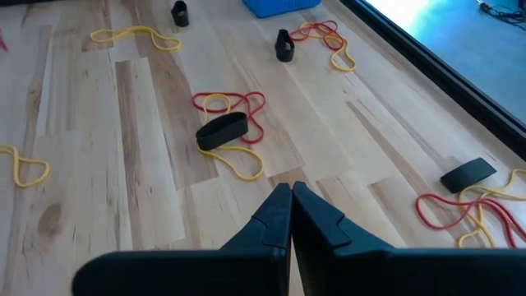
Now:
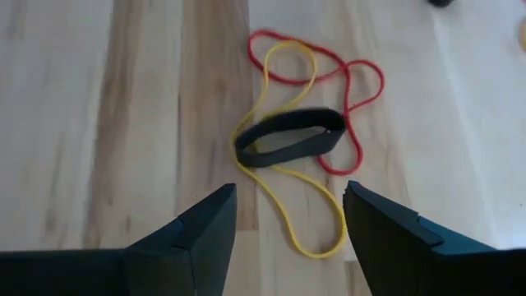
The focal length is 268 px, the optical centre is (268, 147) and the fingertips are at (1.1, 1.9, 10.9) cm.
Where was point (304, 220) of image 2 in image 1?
[241, 165]
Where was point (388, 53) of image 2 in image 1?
[266, 86]
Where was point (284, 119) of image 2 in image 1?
[218, 120]
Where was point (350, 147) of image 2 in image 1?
[256, 129]
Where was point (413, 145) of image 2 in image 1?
[289, 120]
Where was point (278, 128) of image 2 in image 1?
[216, 129]
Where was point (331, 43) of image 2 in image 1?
[235, 90]
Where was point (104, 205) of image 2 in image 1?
[136, 186]
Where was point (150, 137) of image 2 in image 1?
[153, 152]
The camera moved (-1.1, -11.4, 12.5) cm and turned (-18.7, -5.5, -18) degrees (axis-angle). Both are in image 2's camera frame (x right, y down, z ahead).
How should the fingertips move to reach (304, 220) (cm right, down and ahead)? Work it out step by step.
In image 1: (241, 165)
Lens distortion: small
Without the rotation = (241, 165) rotated by (18.7, 5.5, 18) degrees = (276, 72)
Disparity in y = 72 - 220 = -148 px
Pixels from centre = 72 - 147 = -75 px
Depth = (focal length · move down - pixels from centre · move ahead) / disparity = (268 · (-11.4) - (-75) · 12.5) / (-148) = (-3055.2 - (-937.5)) / (-148) = -2117.7 / (-148) = 14.3 cm
Right of the camera = (x - centre x) · depth / focal length = (304 - 268) · 14.3 / 268 = 1.9 cm
Down from the camera = (y - centre y) · depth / focal length = (220 - 147) · 14.3 / 268 = 3.9 cm
From the fingertips = (right, down, depth) - fingertips = (1.9, 3.9, 14.3) - (1.1, 1.9, 10.9) = (0.8, 2.0, 3.4) cm
Between the fingers? no
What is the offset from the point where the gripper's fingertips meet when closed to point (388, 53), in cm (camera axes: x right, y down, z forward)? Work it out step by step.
In image 1: (266, 86)
Lens distortion: small
Without the rotation = (266, 86) rotated by (18.7, 5.5, 18) degrees = (330, -9)
Disparity in y = -9 - 53 = -62 px
Pixels from centre = -9 - 147 = -156 px
Depth = (focal length · move down - pixels from centre · move ahead) / disparity = (268 · (-11.4) - (-156) · 12.5) / (-62) = (-3055.2 - (-1950)) / (-62) = -1105.2 / (-62) = 17.8 cm
Right of the camera = (x - centre x) · depth / focal length = (388 - 268) · 17.8 / 268 = 8.0 cm
Down from the camera = (y - centre y) · depth / focal length = (53 - 147) · 17.8 / 268 = -6.2 cm
From the fingertips = (right, down, depth) - fingertips = (8.0, -6.2, 17.8) - (1.1, 1.9, 10.9) = (6.9, -8.1, 6.9) cm
Between the fingers? no
